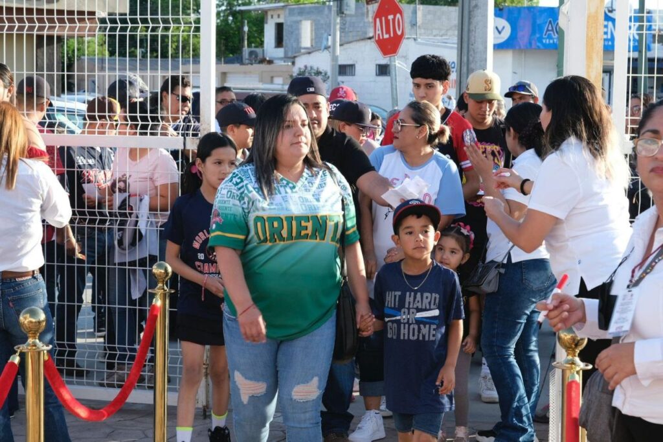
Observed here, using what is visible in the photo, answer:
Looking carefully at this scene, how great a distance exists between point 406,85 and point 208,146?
124 feet

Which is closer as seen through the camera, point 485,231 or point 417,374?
point 417,374

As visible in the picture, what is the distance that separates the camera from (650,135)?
293 cm

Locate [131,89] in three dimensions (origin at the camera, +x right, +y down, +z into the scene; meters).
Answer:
(-1.33, -0.87, 5.84)

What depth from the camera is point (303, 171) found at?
165 inches

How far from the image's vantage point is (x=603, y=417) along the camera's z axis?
3008mm

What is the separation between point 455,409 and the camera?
5430 mm

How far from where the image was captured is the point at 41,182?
474 centimetres

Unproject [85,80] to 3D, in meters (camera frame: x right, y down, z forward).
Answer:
(-1.66, -0.95, 5.95)

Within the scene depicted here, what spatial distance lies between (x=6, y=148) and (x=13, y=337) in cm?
102

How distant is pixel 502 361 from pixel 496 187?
1070 millimetres

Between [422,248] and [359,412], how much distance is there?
2.04 meters

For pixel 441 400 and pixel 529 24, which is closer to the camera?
pixel 441 400

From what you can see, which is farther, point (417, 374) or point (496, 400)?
point (496, 400)

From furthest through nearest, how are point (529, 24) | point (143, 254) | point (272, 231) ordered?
point (529, 24) > point (143, 254) > point (272, 231)

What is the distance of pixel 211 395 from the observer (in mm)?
5809

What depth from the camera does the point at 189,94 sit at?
6.07 meters

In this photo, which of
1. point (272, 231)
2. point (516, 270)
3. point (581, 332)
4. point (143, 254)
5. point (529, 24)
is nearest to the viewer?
point (581, 332)

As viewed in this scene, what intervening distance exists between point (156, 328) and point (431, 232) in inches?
60.8

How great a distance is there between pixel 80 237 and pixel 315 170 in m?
2.73

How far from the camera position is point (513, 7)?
133 ft

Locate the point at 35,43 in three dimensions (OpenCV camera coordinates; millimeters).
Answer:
(-2055, -1233, 6094)

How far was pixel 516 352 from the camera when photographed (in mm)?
5398
